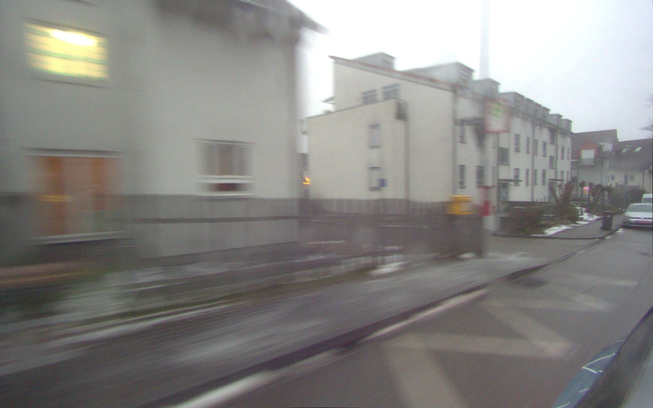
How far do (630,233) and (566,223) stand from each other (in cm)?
282

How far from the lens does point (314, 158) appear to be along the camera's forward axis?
2718 centimetres

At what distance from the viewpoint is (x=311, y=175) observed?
90.2 feet

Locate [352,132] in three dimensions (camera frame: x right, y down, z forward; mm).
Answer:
(2136, -4645, 24048)

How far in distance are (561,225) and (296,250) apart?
14926mm

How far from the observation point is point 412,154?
876 inches

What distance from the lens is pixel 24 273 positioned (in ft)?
18.8

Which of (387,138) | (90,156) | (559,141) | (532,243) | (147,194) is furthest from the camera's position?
(559,141)

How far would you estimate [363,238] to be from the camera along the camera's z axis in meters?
5.98

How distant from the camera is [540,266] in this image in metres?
7.73

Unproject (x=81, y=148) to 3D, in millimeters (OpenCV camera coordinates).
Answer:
(-5792, -1189, 8132)

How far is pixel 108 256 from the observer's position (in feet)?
22.4

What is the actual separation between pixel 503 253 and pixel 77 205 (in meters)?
11.3

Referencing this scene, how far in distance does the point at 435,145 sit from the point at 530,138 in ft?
48.4

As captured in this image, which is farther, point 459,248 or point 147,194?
point 459,248

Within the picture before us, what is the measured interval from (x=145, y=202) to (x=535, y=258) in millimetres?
9046

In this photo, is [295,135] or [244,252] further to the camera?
[295,135]

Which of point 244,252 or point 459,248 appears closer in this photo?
point 244,252

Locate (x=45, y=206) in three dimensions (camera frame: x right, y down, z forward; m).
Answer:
(-6.61, 0.16, 8.06)

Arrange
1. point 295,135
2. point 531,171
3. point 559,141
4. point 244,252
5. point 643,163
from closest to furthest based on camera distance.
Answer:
point 244,252 → point 295,135 → point 531,171 → point 559,141 → point 643,163

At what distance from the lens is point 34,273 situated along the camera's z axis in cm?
593

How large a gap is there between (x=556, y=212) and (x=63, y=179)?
24723 mm

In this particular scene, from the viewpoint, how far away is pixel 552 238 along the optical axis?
13.0m
